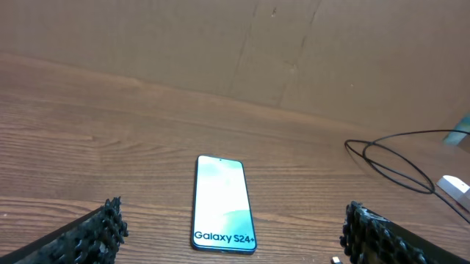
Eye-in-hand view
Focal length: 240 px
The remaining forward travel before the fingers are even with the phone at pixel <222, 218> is 6 in.
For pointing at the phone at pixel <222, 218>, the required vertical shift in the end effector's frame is down.
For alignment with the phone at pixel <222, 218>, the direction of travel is left.
